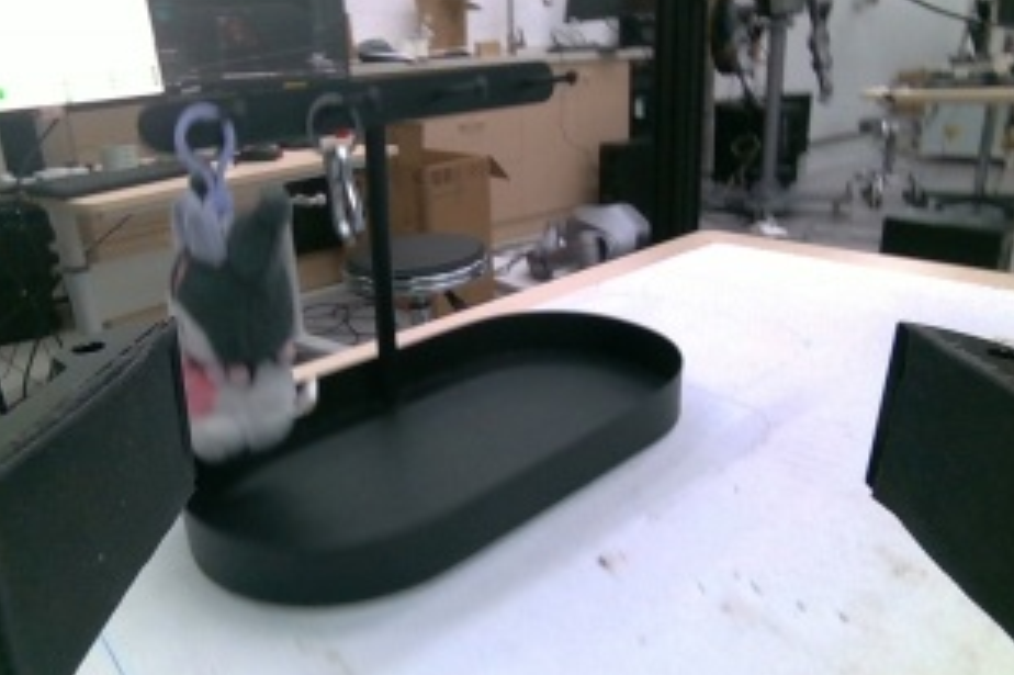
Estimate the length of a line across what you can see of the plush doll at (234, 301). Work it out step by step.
True size ≈ 15.9 cm
Edges: (209, 108), (255, 450)
Size in the image = √((255 - 209)² + (450 - 108)²) = 345 px
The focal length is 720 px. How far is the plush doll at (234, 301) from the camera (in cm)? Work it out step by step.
Depth = focal length × true size / size in the image = 720 × 15.9 / 345 = 33.2 cm
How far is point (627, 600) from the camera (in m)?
0.276
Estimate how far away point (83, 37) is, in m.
1.517
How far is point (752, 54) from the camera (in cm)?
357.8
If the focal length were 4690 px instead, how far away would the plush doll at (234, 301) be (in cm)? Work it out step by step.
Depth = focal length × true size / size in the image = 4690 × 15.9 / 345 = 216.1 cm
